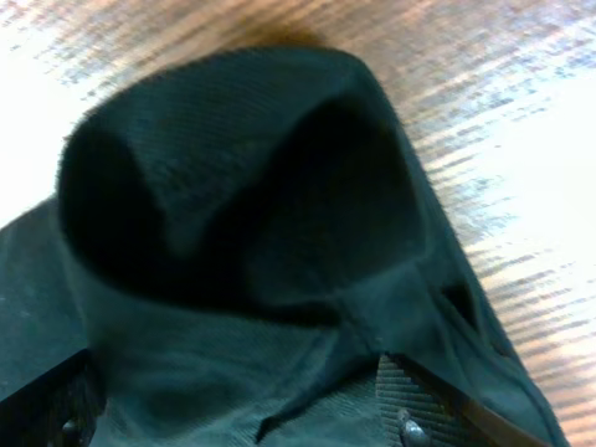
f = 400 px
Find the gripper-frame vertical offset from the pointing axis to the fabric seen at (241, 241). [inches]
You'd move 1.0 in up.
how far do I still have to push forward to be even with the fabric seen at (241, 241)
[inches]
0.7 in along the approach axis.
